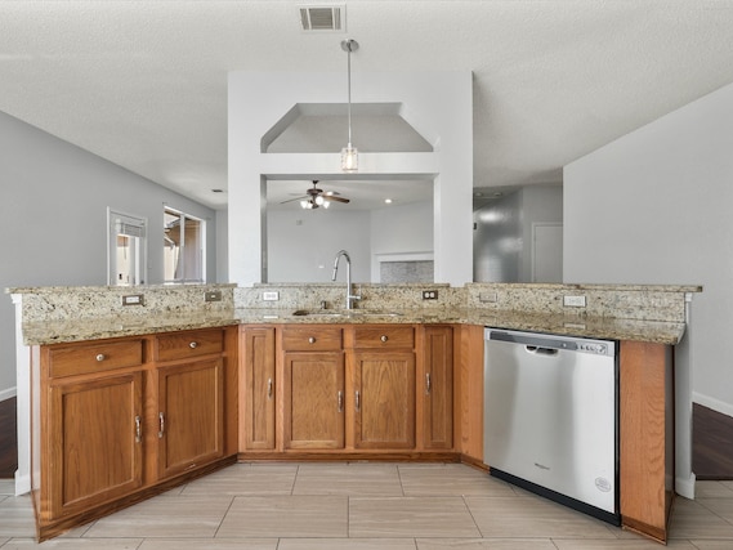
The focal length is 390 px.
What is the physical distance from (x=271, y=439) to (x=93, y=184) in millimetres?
4360

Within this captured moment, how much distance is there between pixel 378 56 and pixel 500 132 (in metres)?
2.00

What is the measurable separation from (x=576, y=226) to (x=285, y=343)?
15.2 feet

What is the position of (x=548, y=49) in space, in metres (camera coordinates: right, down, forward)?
(1.18, -1.47, 2.63)

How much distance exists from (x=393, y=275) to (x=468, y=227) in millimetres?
5959

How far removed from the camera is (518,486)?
2.09m

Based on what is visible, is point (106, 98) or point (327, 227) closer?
point (106, 98)

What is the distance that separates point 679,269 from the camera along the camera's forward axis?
3727 mm

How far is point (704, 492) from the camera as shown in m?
2.10

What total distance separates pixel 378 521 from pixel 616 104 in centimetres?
384

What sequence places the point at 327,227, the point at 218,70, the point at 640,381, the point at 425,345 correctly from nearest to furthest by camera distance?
the point at 640,381 → the point at 425,345 → the point at 218,70 → the point at 327,227

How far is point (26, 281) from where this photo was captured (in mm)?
3661

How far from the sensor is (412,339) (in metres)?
2.28

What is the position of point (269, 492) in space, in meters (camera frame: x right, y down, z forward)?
(-0.50, 1.12, 2.00)

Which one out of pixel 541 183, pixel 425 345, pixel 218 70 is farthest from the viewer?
pixel 541 183

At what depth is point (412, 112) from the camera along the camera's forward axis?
2.89m

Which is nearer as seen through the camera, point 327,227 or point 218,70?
point 218,70

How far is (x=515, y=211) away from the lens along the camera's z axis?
726 centimetres

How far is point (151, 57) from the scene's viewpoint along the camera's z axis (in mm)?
2557

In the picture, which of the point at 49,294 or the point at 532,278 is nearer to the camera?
the point at 49,294

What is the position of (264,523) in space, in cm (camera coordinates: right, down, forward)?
(-46, 113, 176)

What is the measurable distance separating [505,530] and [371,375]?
95cm

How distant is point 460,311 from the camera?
2.60m
